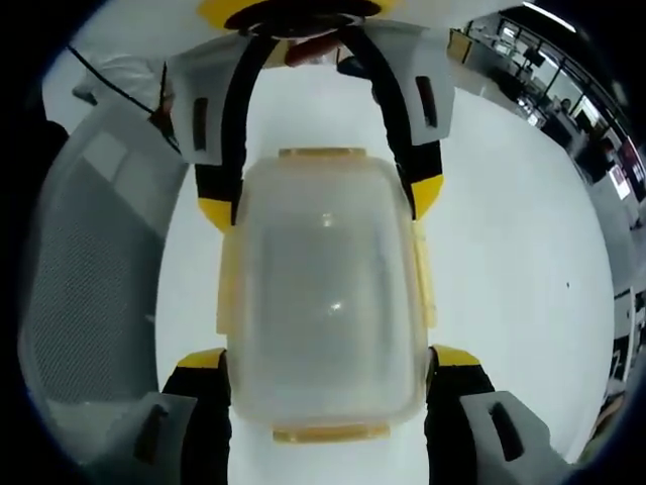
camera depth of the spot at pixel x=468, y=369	3 inches
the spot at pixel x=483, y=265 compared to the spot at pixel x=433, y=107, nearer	the spot at pixel x=433, y=107
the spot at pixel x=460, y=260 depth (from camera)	7 inches
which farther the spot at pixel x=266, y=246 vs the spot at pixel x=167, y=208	the spot at pixel x=167, y=208
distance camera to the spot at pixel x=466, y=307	7 inches
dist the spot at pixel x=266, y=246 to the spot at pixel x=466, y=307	8 inches
